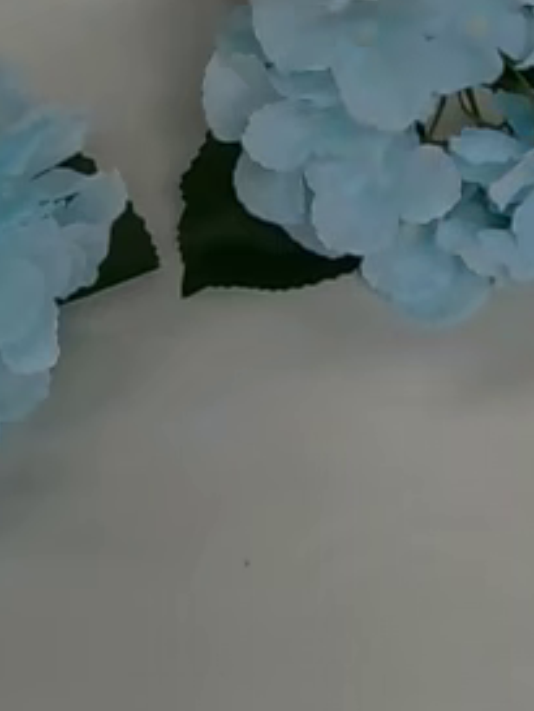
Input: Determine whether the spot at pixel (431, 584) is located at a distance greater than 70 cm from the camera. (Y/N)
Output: N
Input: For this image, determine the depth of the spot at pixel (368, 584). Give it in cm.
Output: 33.9 cm
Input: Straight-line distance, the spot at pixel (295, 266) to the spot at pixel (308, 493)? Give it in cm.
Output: 8.5 cm
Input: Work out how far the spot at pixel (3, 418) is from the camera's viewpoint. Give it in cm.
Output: 32.1 cm
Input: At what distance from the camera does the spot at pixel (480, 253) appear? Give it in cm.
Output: 33.4 cm
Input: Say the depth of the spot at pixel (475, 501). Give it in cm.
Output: 34.7 cm
